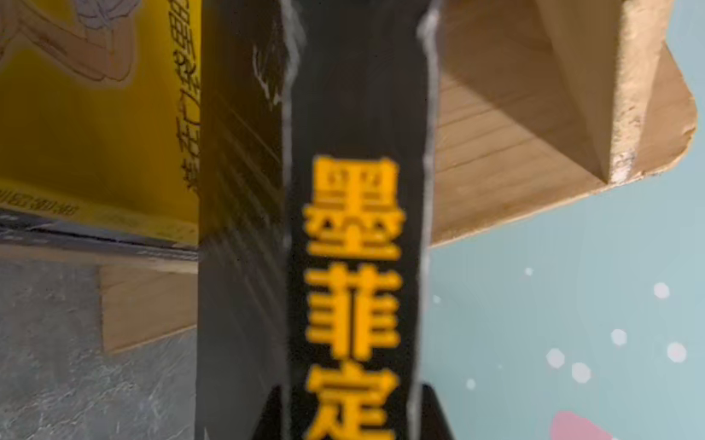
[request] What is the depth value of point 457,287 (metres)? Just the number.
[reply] 0.723
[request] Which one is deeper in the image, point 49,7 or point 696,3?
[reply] point 696,3
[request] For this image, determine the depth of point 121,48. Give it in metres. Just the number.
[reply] 0.208
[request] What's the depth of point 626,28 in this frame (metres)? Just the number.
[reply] 0.153
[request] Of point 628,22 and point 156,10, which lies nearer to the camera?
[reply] point 628,22
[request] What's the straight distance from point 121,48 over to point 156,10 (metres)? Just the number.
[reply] 0.033
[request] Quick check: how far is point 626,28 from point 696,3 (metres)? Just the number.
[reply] 0.632
